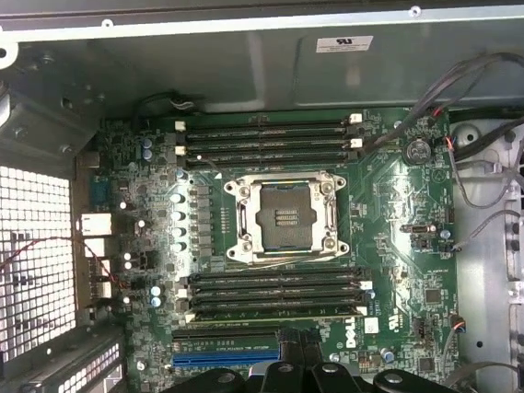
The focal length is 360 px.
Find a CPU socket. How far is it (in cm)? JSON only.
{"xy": [287, 210], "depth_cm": 30.8}
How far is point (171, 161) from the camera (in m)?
0.31
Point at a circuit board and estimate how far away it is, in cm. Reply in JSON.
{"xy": [391, 202], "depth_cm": 31.0}
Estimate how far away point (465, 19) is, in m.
0.16
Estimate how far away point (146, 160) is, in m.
0.31
